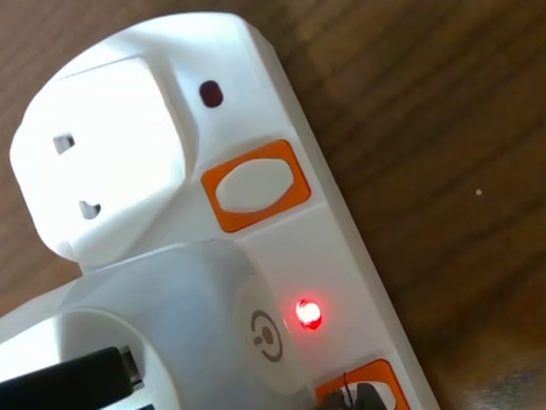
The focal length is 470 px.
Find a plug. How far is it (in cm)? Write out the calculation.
Position in the image: (99, 165)
Endpoints: (67, 76), (131, 243)
Size in the image = √((131 - 67)² + (243 - 76)²) = 179 px
Real size ≈ 4.5 cm
Depth = focal length · real size / size in the image = 470 · 4.5 / 179 = 11.8 cm
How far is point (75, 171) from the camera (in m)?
0.11
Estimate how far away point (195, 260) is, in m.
0.08
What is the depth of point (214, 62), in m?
0.11
